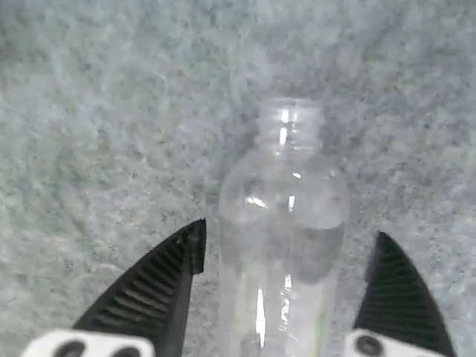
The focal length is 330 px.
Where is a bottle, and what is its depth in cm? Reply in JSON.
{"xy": [285, 204], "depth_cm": 12.8}
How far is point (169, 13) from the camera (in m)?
0.11
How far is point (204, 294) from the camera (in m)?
0.15
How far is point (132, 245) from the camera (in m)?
0.14
